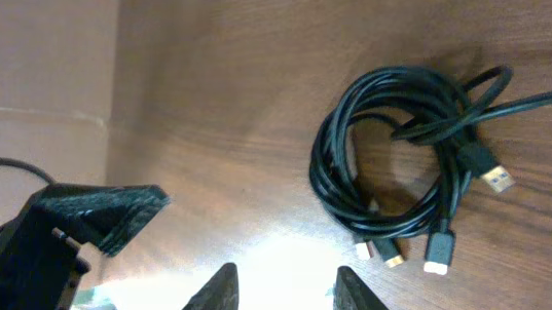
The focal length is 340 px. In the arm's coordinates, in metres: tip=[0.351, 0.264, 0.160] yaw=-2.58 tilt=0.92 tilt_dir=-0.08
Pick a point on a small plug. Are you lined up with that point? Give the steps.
Small plug: at (439, 252)
Going straight down, the gripper lands at: (481, 228)
Offset right in the picture ≈ -0.018 m
Offset up in the picture ≈ -0.015 m
Picture right, in the arm's axes = (cos(yaw), sin(yaw)) = (cos(-2.58), sin(-2.58)) = (-0.846, -0.533)
Picture up, in the arm's axes = (-sin(yaw), cos(yaw)) = (0.533, -0.846)
Move = offset right * picture right + offset up * picture up = -0.018 * (-0.846, -0.533) + (-0.015) * (0.533, -0.846) = (0.007, 0.022) m
Goal = tip + move = (0.351, 0.264) + (0.007, 0.022) = (0.358, 0.286) m
Length of the move = sqrt(0.007^2 + 0.022^2) = 0.023 m
Lined up (within 0.02 m)? 0.023 >= 0.02, so no
